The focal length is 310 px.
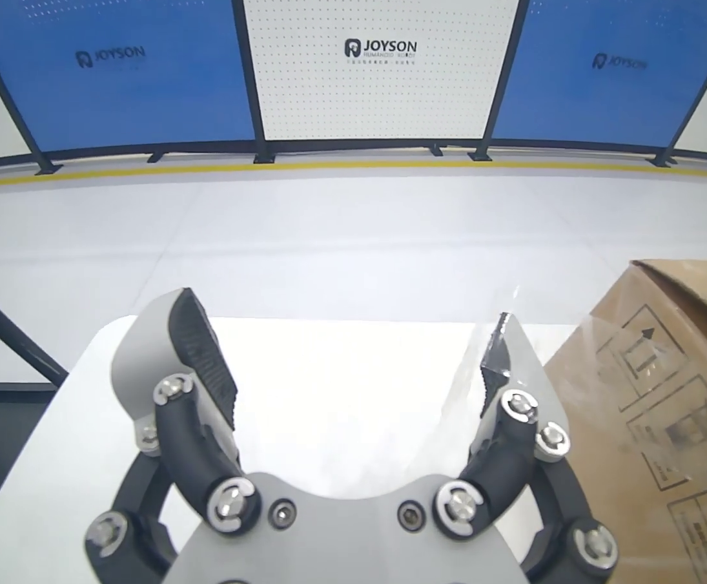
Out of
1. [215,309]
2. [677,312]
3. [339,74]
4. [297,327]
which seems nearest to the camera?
[677,312]

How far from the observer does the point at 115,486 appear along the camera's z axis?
21.2cm

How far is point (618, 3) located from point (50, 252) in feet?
10.510

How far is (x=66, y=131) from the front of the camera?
1.736 meters

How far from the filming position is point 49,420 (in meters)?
0.244

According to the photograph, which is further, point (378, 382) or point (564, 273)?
point (564, 273)

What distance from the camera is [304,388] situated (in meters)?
0.272

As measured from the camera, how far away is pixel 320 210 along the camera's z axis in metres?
1.622

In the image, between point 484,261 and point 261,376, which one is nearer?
point 261,376

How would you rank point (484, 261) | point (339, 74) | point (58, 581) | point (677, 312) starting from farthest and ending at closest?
point (339, 74), point (484, 261), point (58, 581), point (677, 312)

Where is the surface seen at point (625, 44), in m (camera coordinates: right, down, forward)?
(1.602, -1.460, 1.680)

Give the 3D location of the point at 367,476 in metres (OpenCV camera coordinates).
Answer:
(0.010, 0.137, 0.223)

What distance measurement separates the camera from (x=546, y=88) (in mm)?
1867

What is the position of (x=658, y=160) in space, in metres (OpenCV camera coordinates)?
(2.248, -0.973, 2.166)

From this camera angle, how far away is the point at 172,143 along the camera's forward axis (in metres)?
1.883

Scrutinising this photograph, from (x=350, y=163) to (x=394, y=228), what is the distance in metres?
0.748

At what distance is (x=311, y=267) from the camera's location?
1.319 meters

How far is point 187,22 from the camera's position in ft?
4.837

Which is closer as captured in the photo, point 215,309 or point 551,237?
point 215,309

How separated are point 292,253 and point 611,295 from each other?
1292 mm

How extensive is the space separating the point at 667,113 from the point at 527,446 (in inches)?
121.01

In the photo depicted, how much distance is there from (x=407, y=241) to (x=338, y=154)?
3.242ft

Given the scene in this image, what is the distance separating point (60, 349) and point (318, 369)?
1.205 metres
